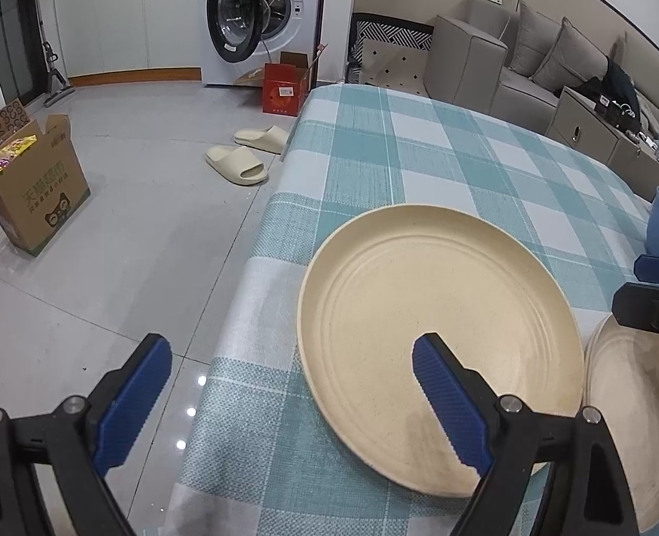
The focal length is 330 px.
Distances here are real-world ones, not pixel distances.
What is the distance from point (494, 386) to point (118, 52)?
2279 millimetres

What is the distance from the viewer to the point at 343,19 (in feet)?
3.91

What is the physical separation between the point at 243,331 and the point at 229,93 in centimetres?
160.6

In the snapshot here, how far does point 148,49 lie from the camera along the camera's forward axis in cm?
134.7

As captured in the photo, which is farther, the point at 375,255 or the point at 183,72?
the point at 183,72

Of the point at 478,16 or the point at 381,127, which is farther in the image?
the point at 478,16

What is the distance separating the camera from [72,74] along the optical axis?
1.42 meters

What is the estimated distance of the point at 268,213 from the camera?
24.7cm

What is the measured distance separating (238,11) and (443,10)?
4.058ft

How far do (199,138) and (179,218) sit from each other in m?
0.47

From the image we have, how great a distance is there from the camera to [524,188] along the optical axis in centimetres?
33.5

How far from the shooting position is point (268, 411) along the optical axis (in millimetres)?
153

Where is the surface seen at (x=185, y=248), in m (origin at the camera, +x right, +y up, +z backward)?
(-0.372, 0.046, -0.780)

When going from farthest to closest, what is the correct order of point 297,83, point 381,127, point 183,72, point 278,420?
point 183,72 → point 297,83 → point 381,127 → point 278,420

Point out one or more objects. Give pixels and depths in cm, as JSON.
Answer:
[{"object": "single plate", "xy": [451, 291], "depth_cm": 21.4}]

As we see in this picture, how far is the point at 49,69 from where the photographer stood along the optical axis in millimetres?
1199

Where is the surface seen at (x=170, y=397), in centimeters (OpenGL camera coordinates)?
(-30.4, -26.2, -54.6)

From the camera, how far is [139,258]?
2.414 feet
